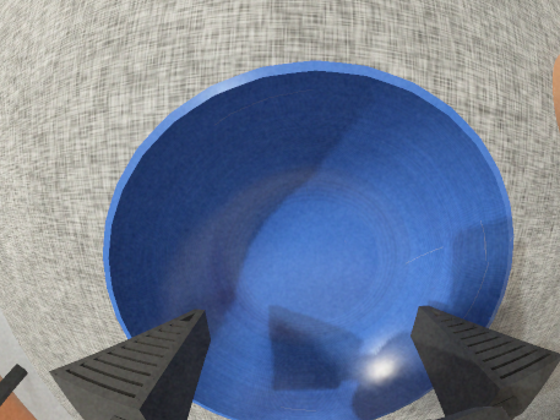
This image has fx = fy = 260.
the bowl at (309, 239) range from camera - 4.8 inches
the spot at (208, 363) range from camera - 4.5 inches
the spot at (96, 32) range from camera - 3.9 inches
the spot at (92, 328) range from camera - 6.1 inches
